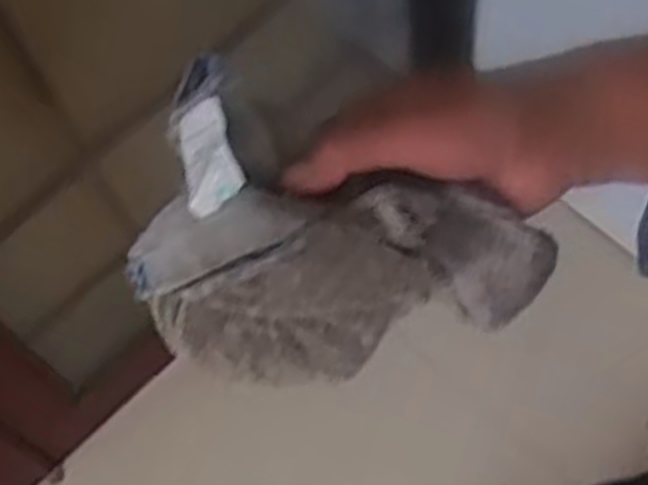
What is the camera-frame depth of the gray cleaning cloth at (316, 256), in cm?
40.4
